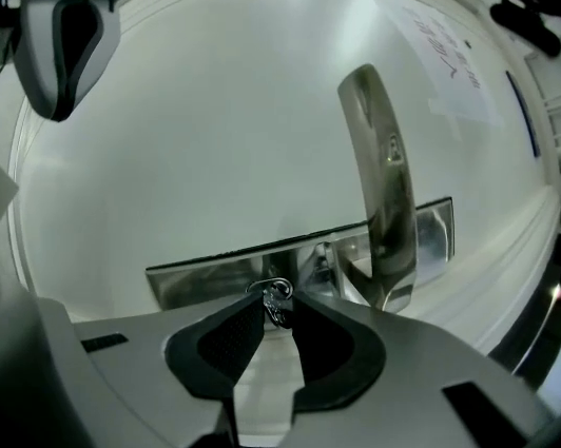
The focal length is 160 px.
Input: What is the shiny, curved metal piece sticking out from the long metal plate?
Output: It is a door handle.
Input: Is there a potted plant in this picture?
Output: No, there isn't.
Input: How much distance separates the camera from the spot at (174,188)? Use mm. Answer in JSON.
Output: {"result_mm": 126}
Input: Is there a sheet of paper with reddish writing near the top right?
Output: Yes, there is.
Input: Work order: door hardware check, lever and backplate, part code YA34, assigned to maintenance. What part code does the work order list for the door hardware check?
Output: YA34
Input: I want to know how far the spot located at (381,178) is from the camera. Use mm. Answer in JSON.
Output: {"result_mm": 64}
